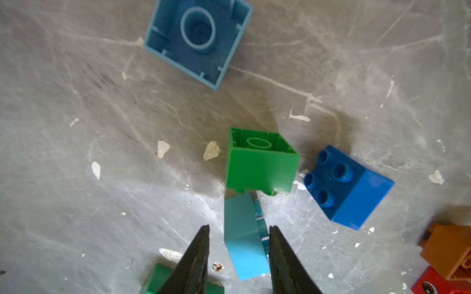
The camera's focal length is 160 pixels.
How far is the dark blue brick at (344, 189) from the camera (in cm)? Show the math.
True size ≈ 3.1 cm
Opposite edges: (328, 218), (359, 163)
Size in the image = √((359 − 328)² + (218 − 163)²) = 63 px
Depth = focal length × true size ÷ size in the image = 160 × 3.1 ÷ 63 = 7.9 cm
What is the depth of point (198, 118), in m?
0.096
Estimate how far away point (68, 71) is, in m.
0.083
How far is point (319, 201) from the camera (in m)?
0.092
